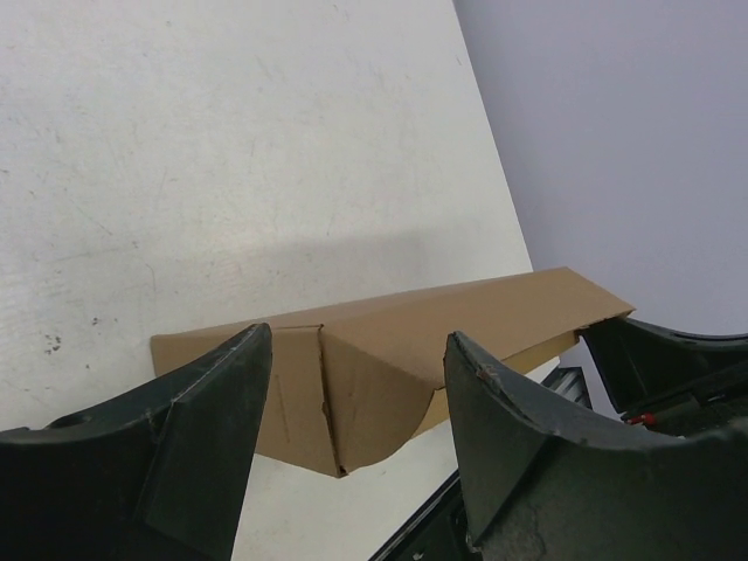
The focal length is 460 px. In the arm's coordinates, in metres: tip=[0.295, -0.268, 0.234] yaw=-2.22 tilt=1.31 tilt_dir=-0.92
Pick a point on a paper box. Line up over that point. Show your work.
Paper box: pixel (386, 351)
Going straight down, the gripper lands at: (132, 381)
Gap right in the picture ≈ 0.022 m
Gap up in the picture ≈ -0.001 m
Picture right, in the arm's axes = (cos(yaw), sin(yaw)) = (cos(-2.22), sin(-2.22)) = (-0.605, -0.797)
Picture up, in the arm's axes = (-sin(yaw), cos(yaw)) = (0.797, -0.605)
Move = gap right × picture right + gap up × picture up = 0.022 × (-0.605, -0.797) + (-0.001) × (0.797, -0.605) = (-0.014, -0.017) m
New position = tip + move = (0.295, -0.268) + (-0.014, -0.017) = (0.281, -0.285) m
Length of the move = √((-0.014)² + (-0.017)²) = 0.022 m
Lined up before moving (within 0.02 m)? 0.022 ≥ 0.02, so no
